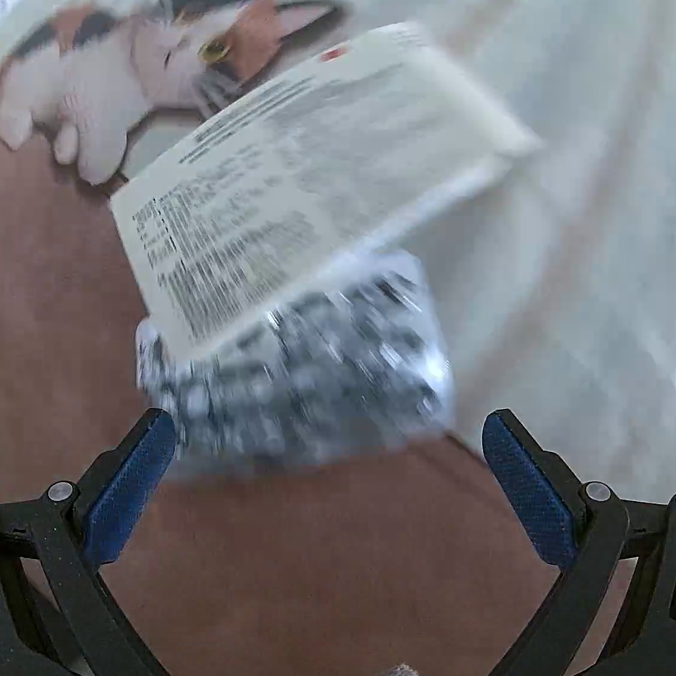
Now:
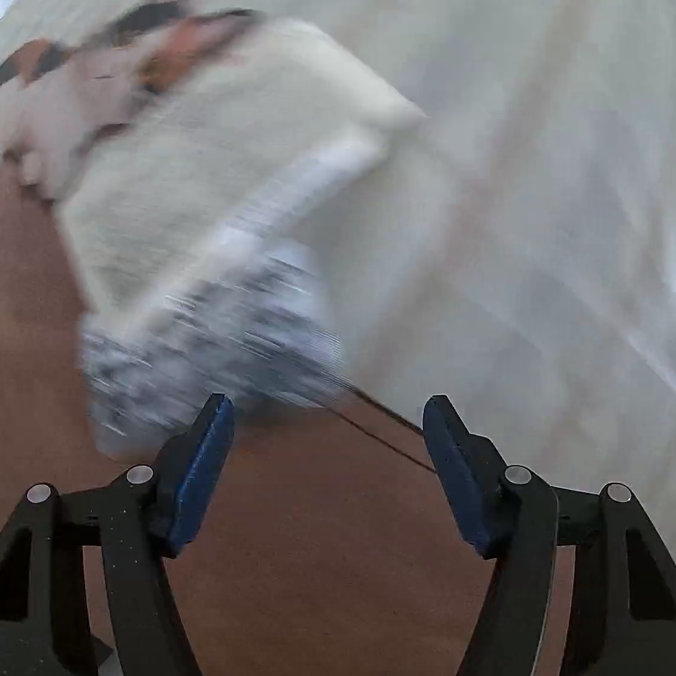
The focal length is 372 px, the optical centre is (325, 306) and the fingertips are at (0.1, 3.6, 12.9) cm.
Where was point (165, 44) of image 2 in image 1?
[238, 25]
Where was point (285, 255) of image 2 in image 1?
[399, 268]
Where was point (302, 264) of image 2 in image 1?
[415, 278]
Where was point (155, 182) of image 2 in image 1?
[241, 179]
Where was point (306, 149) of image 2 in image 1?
[429, 169]
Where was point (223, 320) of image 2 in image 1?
[323, 333]
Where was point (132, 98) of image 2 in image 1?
[205, 79]
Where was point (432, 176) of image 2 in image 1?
[534, 212]
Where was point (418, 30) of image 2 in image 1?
[521, 57]
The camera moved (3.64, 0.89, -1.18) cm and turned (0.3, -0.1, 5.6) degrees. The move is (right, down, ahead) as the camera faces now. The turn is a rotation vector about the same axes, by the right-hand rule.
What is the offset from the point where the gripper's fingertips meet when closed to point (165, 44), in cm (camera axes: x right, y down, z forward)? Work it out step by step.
Match in image 1: (238, 25)
Lens distortion: too large to triangulate
Depth ≈ 15.2 cm
Right of the camera ≈ -8.8 cm
Down from the camera ≈ -14.4 cm
From the fingertips = (right, down, depth) − fingertips = (-8.8, -14.4, 15.2) − (0.1, 3.6, 12.9) = (-8.9, -18.0, 2.3) cm
Would closing now pinch that exact spot? no
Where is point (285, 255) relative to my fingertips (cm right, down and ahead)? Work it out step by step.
Match in image 1: (399, 268)
Lens distortion: small
With the camera's turn undone = (399, 268) rotated by (-0.3, 0.1, -5.6) degrees = (396, 263)
Parallax in x = 396 − 285 = 111 px
Pixels from centre = 396 − 325 = 71 px
Depth = (focal length × move right − pixels from centre × move ahead) / parallax = (372 × 3.64 − 71 × (-1.18)) / 111 = (1354.08 − (-83.78)) / 111 = 1437.86 / 111 = 13.0 cm
Right of the camera = (x − centre x) × depth / focal length = (285 − 325) × 13.0 / 372 = -1.4 cm
Down from the camera = (y − centre y) × depth / focal length = (255 − 306) × 13.0 / 372 = -1.8 cm
From the fingertips = (right, down, depth) − fingertips = (-1.4, -1.8, 13.0) − (0.1, 3.6, 12.9) = (-1.5, -5.4, 0.1) cm
Would closing now pinch that exact spot? no
